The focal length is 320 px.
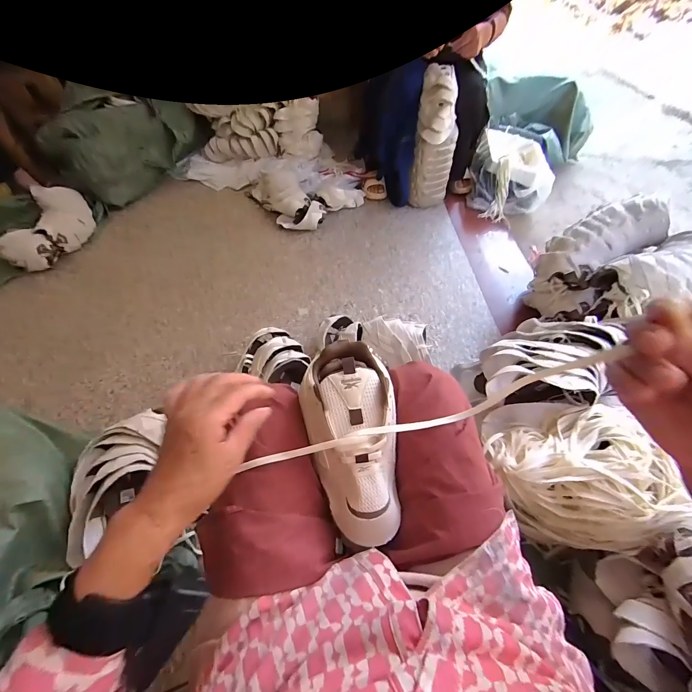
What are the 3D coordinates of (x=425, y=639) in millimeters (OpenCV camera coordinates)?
(59, 218, 238)

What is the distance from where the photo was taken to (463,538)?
0.34m

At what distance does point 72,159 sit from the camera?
48.99 inches

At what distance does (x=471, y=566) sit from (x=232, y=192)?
161.1 cm

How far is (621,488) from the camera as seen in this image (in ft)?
1.67

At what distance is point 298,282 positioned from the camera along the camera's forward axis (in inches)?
45.24

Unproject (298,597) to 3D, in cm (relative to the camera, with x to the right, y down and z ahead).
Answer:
(-4.8, 25.4, 32.2)

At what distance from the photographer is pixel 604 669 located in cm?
55.3

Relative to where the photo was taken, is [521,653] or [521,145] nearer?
[521,653]

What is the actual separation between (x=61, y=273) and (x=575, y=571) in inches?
69.33

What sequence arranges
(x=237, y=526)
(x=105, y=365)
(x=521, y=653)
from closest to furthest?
1. (x=521, y=653)
2. (x=237, y=526)
3. (x=105, y=365)

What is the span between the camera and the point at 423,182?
51.84 inches

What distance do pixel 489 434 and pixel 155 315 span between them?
3.436 feet

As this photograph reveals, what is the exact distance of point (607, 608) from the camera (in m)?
0.55

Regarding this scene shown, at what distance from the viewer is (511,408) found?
698mm

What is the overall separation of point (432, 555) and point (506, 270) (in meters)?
1.11

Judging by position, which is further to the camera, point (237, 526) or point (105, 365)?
point (105, 365)

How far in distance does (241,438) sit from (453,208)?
1.44 metres

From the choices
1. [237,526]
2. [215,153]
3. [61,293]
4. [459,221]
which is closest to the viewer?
[237,526]

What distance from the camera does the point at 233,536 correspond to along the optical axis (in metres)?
0.33

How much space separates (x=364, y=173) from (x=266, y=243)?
1.935ft

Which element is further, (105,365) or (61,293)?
(61,293)

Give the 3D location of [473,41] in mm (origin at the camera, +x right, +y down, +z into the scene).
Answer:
(417, -990, 1041)
